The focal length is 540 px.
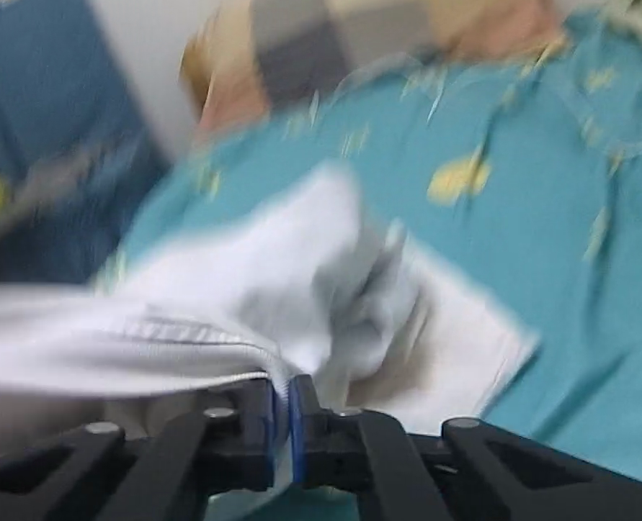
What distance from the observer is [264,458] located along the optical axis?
0.092m

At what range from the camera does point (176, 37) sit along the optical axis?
1.237 metres

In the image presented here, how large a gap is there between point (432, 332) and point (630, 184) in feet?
0.875

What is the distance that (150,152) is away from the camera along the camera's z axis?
4.160ft

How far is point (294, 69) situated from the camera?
95.8 cm

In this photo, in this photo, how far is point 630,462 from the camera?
19.7 cm

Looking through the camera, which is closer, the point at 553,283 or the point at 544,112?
the point at 553,283

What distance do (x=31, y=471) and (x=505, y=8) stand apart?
101.7cm

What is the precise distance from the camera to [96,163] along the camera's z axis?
112.9cm

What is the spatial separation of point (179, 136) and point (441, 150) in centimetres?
97.6

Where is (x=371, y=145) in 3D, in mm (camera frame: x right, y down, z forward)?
(63, -142, 651)

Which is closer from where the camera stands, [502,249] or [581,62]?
[502,249]

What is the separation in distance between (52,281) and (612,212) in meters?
1.056

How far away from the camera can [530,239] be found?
373 mm

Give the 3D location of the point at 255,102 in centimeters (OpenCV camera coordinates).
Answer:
(-12.0, -29.8, 97.3)

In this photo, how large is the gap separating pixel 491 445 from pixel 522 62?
814 mm

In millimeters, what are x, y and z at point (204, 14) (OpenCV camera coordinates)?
(-277, -612, 1205)

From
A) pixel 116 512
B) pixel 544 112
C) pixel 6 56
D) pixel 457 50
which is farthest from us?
pixel 6 56

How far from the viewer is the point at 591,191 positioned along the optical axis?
400 mm

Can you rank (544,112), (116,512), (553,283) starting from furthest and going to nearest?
(544,112)
(553,283)
(116,512)

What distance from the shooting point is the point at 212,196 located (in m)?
0.689

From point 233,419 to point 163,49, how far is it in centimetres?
134.3
